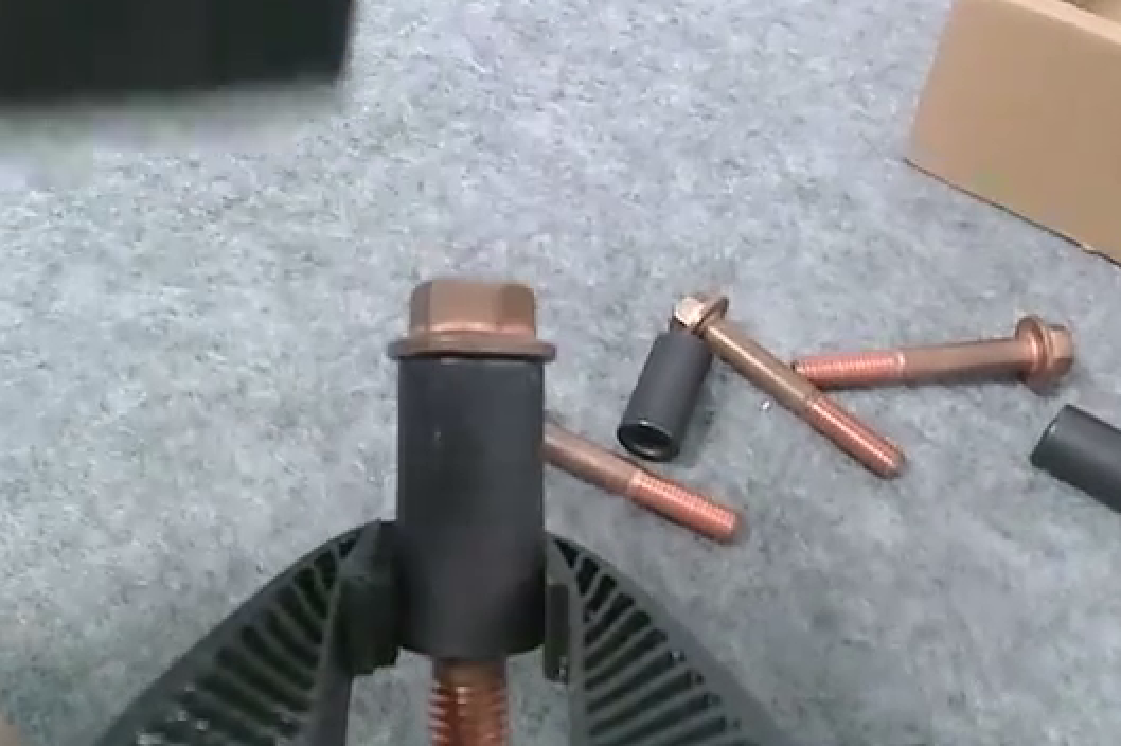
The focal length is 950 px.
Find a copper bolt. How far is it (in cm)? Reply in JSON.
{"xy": [700, 314], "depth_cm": 27.6}
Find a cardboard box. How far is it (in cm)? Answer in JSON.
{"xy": [1047, 104], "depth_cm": 28.5}
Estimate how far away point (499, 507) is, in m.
0.122
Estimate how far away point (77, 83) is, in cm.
9.7
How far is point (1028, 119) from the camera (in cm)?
29.3
